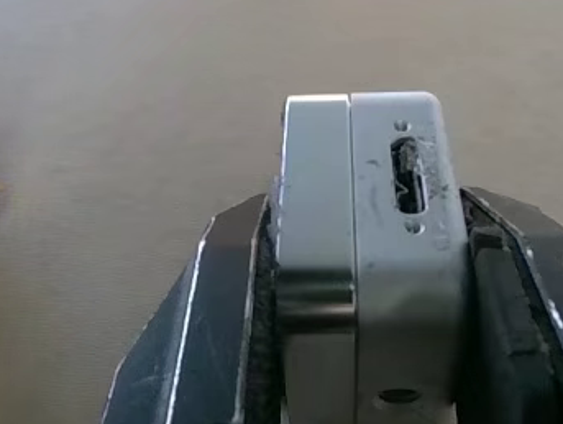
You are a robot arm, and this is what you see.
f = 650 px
Q1. How far back from the lens is the surface at (368,207), in millimeters?
A1. 77 millimetres

Q2. Please give distance of the surface at (347,184) from the surface at (453,225). Use millimeters.
A2. 14 millimetres

Q3. Depth to the surface at (453,225), please. Use millimeters.
A3. 74 millimetres

Q4. Of the surface at (347,184) and the surface at (553,71), which lies nearer to the camera?
A4. The surface at (347,184)

